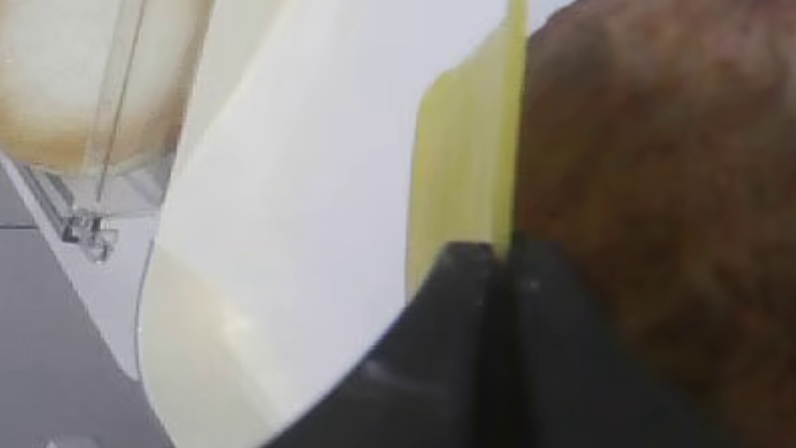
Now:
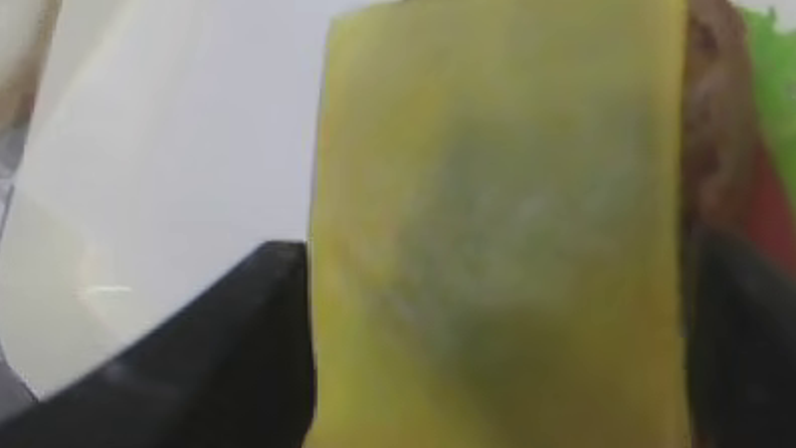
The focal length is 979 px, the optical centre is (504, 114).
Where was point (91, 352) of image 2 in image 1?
[227, 390]
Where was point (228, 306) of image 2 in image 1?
on the gripper
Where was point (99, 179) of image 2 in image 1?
[240, 213]
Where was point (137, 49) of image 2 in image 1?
[279, 81]
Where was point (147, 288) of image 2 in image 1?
[281, 329]
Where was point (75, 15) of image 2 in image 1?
[219, 46]
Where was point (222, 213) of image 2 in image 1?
[352, 260]
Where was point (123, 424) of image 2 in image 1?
on the gripper
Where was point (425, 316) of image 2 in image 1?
hidden
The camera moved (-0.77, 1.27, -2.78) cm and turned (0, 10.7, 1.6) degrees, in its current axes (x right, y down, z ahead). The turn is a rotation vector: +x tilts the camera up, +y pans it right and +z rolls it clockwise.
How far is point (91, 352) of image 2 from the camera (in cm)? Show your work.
In image 1: (227, 390)
Lens distortion: small
With the camera's turn undone = (227, 390) rotated by (0, -10.7, -1.6) degrees = (25, 421)
Shift in y = 421 - 352 = 69 px
Pixels from centre = 421 - 114 = 307 px
Depth = (focal length * move down - pixels from centre * move ahead) / shift = (979 * 1.27 - 307 * (-2.78)) / 69 = (1243.33 - (-853.46)) / 69 = 2096.79 / 69 = 30.4 cm
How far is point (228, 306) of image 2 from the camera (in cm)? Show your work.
In image 1: it moves with the camera, so can't triangulate
Depth by eye: about 9.8 cm
